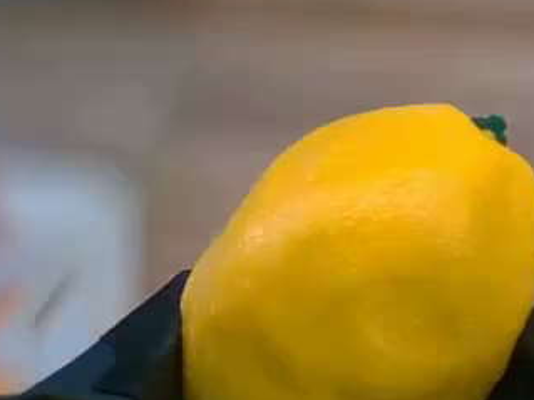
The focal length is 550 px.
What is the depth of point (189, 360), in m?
0.07
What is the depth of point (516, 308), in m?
0.07
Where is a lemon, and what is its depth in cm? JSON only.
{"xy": [360, 292], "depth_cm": 6.8}
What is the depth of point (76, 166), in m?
0.23
